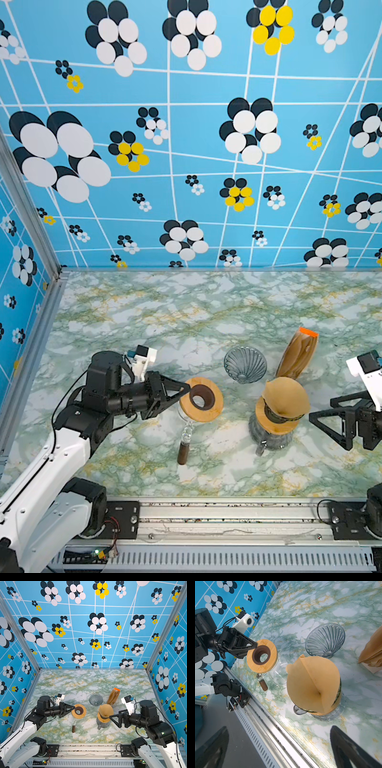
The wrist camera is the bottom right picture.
Operator: In the left-right direction, how far is the brown paper coffee filter at x=311, y=684 from the fingers, in cm?
Robot: Right 7.5 centimetres
Operator: How far is the brown paper coffee filter at x=311, y=684 beyond where the jaws currently end, along the gripper axis, in cm?
Robot: 13.4 centimetres
